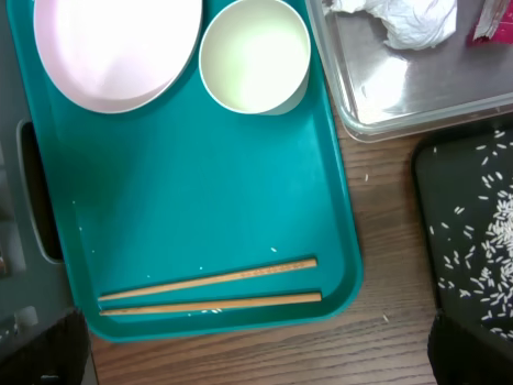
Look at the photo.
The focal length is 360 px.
Would moving the white cup rightward in the camera view bring it horizontally closer to the red wrapper?
[A] no
[B] yes
[B]
Which of the two gets the larger horizontal pixel coordinate, the white cup or the red wrapper?
[A] the red wrapper
[B] the white cup
[A]
